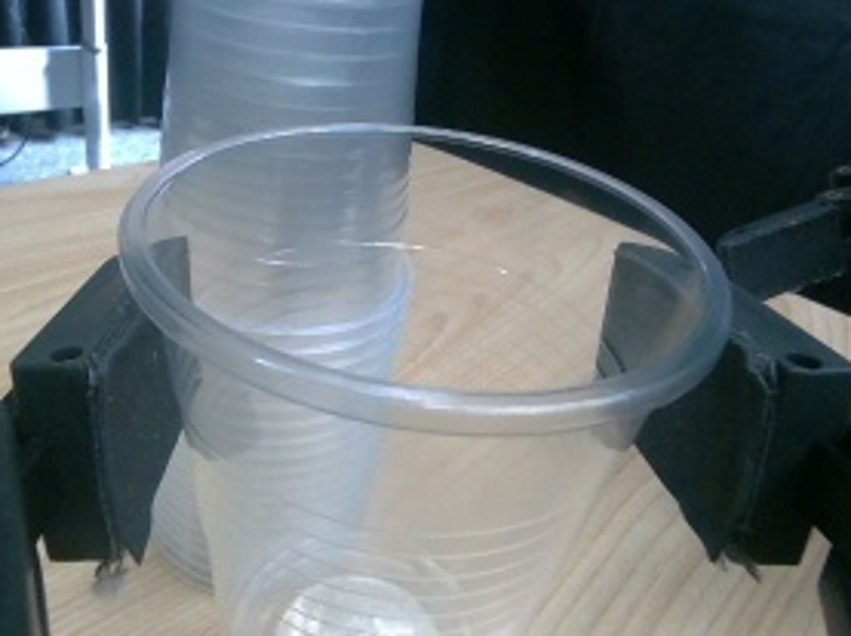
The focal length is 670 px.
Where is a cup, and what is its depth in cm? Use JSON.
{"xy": [403, 474], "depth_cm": 6.8}
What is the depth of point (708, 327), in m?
0.074
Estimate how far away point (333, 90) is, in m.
0.133
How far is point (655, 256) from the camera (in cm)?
9.4
